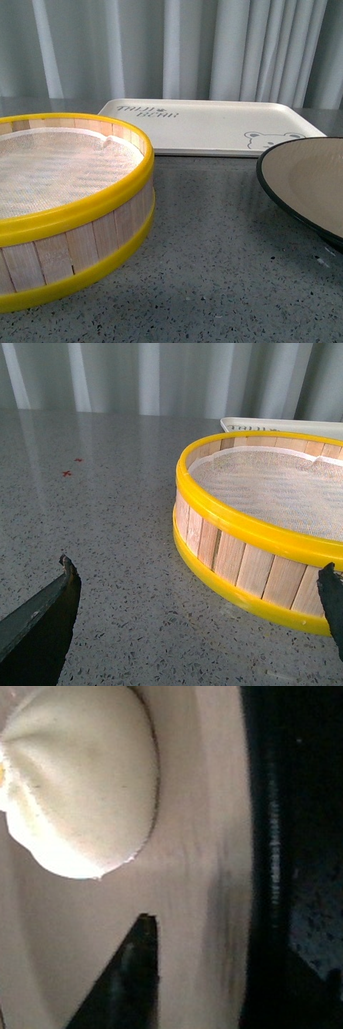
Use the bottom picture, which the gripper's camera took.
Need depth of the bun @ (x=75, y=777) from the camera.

around 5.4 inches

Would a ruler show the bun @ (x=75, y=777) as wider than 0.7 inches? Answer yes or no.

yes

